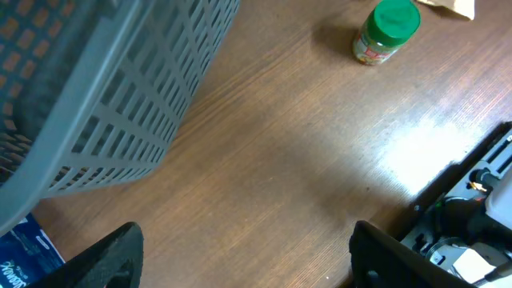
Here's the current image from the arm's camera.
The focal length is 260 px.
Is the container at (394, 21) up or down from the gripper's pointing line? Up
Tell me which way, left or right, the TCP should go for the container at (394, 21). Right
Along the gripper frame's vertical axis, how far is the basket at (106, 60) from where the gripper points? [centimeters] Up by 5.2 cm
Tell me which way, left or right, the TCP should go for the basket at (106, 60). Left
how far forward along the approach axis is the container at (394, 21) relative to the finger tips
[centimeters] 32.5 cm
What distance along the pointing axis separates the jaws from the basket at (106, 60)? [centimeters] 7.0 cm
